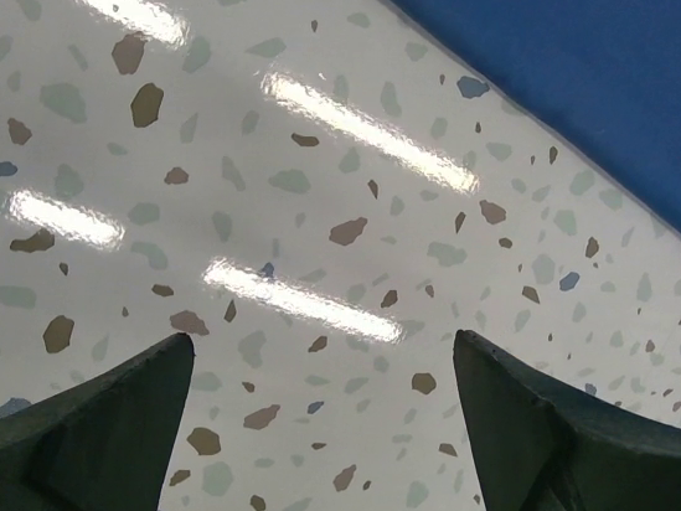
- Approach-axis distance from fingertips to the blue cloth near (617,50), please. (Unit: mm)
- 186 mm.
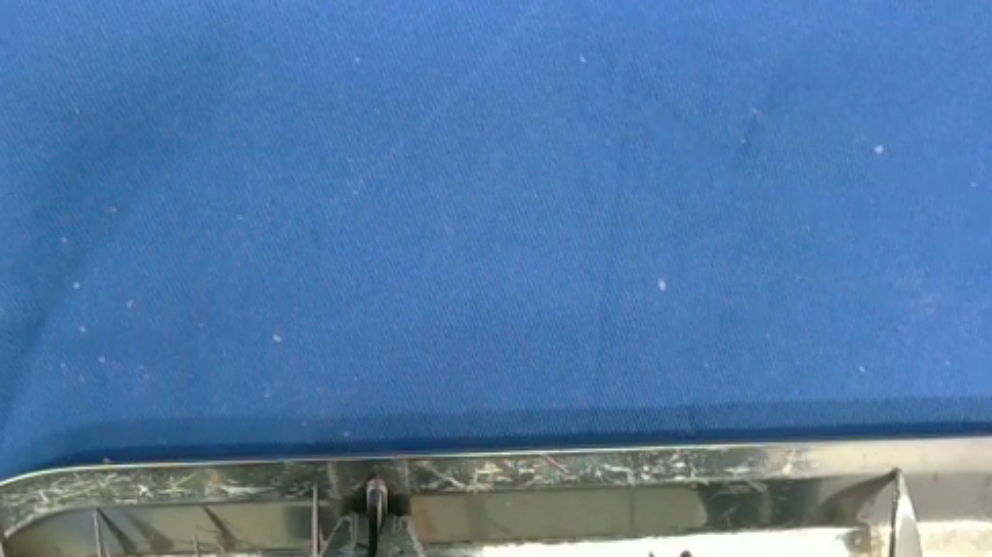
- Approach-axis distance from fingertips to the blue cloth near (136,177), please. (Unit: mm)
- 34 mm.
